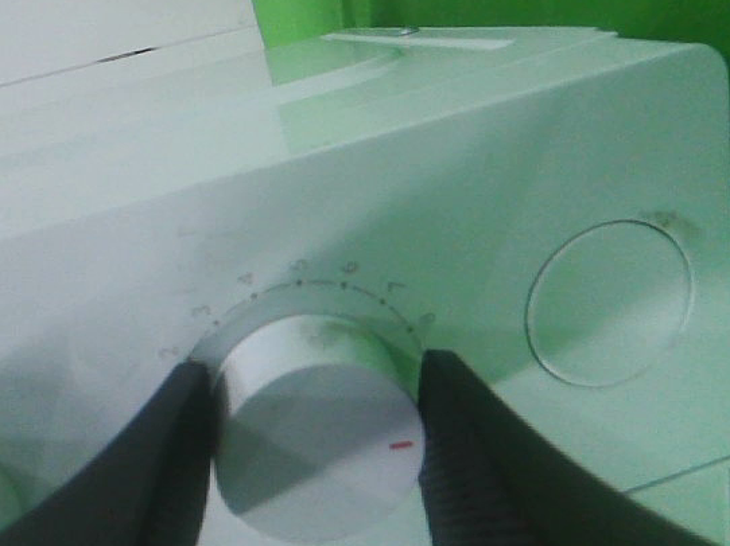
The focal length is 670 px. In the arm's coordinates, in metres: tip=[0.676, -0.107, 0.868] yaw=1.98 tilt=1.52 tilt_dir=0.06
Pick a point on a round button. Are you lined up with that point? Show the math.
Round button: pixel (609, 301)
Spot straight below the gripper: (303, 410)
Offset right in the image ≈ -0.009 m (as if seen from straight overhead; perspective puts the point's pixel right of the landing spot)
Offset up in the image ≈ -0.008 m (as if seen from straight overhead; perspective puts the point's pixel above the landing spot)
Image right, in the arm's axes = (cos(yaw), sin(yaw)) = (cos(1.98), sin(1.98)) = (-0.398, 0.917)
Image up, in the arm's axes = (-sin(yaw), cos(yaw)) = (-0.917, -0.398)
Move = offset right * image right + offset up * image up = -0.009 * (-0.398, 0.917) + (-0.008) * (-0.917, -0.398) = (0.011, -0.005) m
New position = tip + move = (0.676, -0.107) + (0.011, -0.005) = (0.687, -0.112) m
Length of the move = sqrt(0.011^2 + (-0.005)^2) = 0.012 m
Lined up (within 0.02 m)? 0.012 < 0.02, so yes
